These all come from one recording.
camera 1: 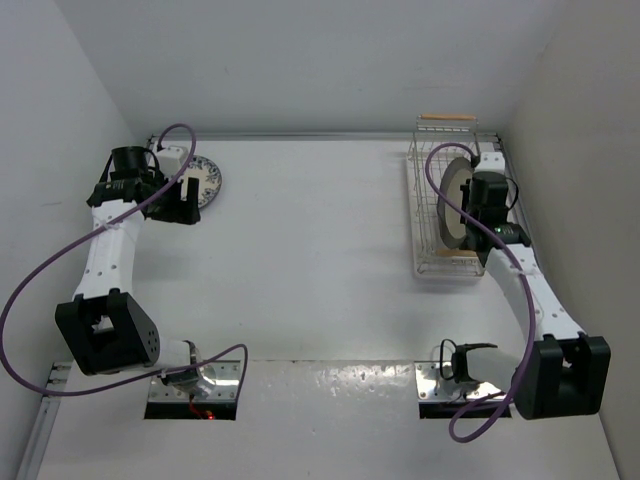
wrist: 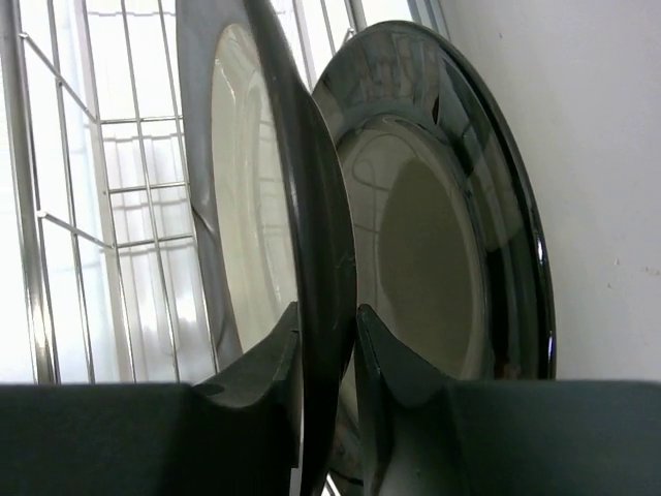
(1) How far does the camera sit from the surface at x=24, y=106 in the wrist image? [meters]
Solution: Around 0.184 m.
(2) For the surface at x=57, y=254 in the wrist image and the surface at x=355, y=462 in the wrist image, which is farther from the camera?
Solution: The surface at x=57, y=254 in the wrist image.
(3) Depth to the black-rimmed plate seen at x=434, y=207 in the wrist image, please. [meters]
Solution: Around 0.144 m.
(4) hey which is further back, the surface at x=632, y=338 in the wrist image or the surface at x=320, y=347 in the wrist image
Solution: The surface at x=632, y=338 in the wrist image.
